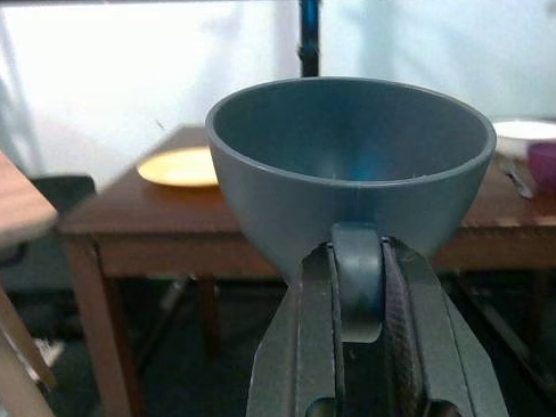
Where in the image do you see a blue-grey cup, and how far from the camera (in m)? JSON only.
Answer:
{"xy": [348, 168], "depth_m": 0.196}

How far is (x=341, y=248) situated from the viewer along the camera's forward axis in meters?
0.101

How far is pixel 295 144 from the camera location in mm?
189

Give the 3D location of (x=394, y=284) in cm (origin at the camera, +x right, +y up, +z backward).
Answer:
(2.3, -1.5, -8.9)

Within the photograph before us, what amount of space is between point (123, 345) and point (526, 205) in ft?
1.922

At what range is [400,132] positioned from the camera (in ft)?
0.591

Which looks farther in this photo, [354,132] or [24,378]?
[24,378]

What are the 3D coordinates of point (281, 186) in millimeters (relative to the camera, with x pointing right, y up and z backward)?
(1, 6, -115)

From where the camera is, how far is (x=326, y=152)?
193 millimetres

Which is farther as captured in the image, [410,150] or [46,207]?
[46,207]

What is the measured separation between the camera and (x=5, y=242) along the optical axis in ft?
1.857

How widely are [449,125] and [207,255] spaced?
17.43 inches

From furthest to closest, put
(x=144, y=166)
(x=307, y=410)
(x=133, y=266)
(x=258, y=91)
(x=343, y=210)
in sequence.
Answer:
(x=144, y=166) > (x=133, y=266) > (x=258, y=91) > (x=343, y=210) > (x=307, y=410)

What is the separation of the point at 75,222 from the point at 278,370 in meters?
0.585

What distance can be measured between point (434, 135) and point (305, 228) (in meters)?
0.078

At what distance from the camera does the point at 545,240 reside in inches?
20.59

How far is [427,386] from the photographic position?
6.6 cm

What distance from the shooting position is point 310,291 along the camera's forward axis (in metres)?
0.084
